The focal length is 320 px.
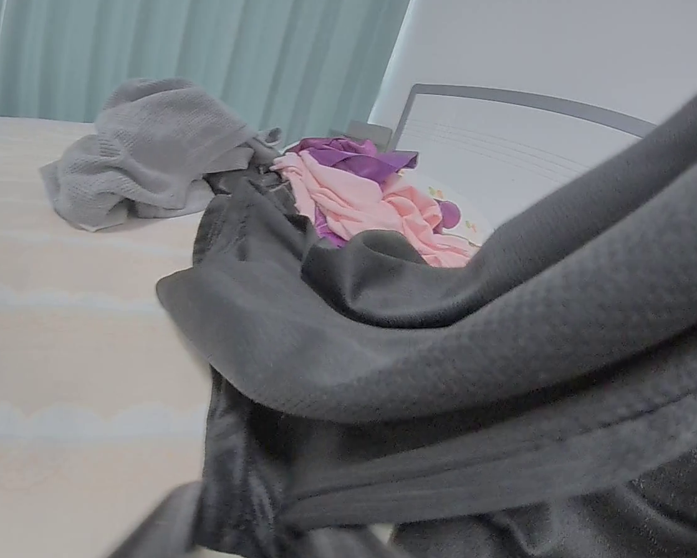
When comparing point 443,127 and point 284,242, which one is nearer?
point 284,242

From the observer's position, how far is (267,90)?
132.0 cm

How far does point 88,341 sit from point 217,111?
0.914 feet

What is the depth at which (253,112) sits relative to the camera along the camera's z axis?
1.338m

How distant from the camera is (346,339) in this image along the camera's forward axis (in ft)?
0.357

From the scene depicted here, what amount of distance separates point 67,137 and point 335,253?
2.252 feet

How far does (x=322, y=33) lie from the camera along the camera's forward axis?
130.8 centimetres

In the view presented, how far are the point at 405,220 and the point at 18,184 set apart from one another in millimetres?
422

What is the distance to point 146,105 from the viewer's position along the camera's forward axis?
235mm

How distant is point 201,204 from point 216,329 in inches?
9.83

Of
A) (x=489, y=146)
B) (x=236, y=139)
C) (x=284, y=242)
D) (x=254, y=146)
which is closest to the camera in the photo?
(x=284, y=242)

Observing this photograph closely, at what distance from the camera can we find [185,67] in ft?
3.653

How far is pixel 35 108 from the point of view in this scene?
33.96 inches

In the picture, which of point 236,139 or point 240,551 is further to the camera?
point 236,139

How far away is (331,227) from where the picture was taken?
354mm

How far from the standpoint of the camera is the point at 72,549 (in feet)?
0.146

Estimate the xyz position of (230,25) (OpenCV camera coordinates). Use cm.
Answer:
(-40.8, -107.2, 111.4)

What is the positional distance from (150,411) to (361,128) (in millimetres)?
1606

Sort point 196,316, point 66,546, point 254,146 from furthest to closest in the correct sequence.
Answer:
point 254,146
point 196,316
point 66,546

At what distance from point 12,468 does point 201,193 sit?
31.7cm

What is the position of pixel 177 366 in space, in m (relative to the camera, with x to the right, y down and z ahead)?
(-0.072, 0.037, 0.122)

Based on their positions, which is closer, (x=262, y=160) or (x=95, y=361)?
(x=95, y=361)

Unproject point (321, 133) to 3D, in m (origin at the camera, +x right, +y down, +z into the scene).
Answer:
(-0.108, -0.726, 1.584)
